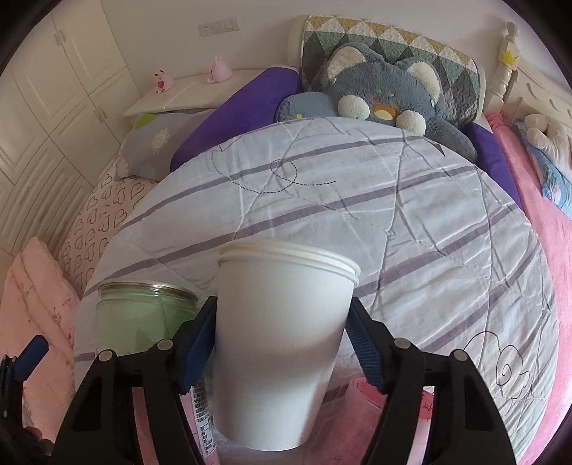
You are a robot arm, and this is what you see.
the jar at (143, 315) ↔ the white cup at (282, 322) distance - 6.7 cm.
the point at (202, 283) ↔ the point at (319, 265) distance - 10.0 cm.
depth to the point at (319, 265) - 8.3 cm.
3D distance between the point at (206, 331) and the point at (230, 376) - 2.2 cm.
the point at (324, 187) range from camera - 17.6 cm.
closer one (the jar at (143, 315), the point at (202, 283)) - The jar at (143, 315).
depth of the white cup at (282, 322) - 8.0 cm.
